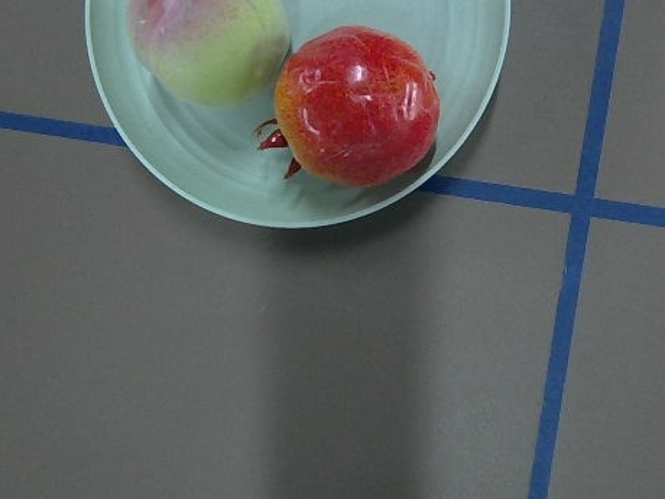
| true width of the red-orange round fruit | 7.8 cm |
